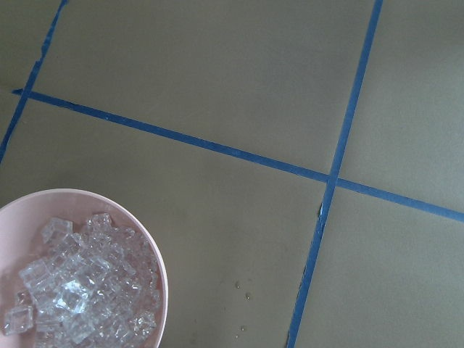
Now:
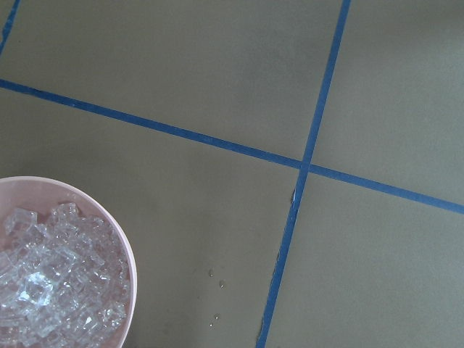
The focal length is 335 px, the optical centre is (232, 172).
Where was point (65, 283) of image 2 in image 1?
[99, 292]
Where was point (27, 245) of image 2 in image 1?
[63, 253]
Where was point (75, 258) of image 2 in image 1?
[108, 267]
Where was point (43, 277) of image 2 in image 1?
[78, 285]
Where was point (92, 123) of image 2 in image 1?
[124, 136]
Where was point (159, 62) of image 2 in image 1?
[189, 77]
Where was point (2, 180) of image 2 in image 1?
[43, 193]
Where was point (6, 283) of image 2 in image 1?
[43, 289]
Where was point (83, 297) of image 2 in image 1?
[115, 306]
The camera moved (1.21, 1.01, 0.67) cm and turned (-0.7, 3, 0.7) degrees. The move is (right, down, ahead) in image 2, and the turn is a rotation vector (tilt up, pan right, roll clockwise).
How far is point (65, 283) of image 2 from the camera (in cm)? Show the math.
Same point in image 1: (99, 292)
Lens distortion: small
Corrected for the turn = (99, 292) rotated by (0.7, -3, -0.7) degrees = (80, 292)
Parallax in x = 80 - 65 = 15 px
Pixels from centre = 80 - 232 = -152 px
Depth = (focal length * move right - pixels from centre * move ahead) / parallax = (335 * 1.21 - (-152) * 0.67) / 15 = (405.35 - (-101.84)) / 15 = 507.19 / 15 = 33.8 cm
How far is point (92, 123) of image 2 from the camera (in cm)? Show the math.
Same point in image 1: (124, 136)
Lens distortion: small
Corrected for the turn = (124, 136) rotated by (0.7, -3, -0.7) degrees = (104, 133)
Parallax in x = 104 - 92 = 12 px
Pixels from centre = 104 - 232 = -128 px
Depth = (focal length * move right - pixels from centre * move ahead) / parallax = (335 * 1.21 - (-128) * 0.67) / 12 = (405.35 - (-85.76)) / 12 = 491.11 / 12 = 40.9 cm
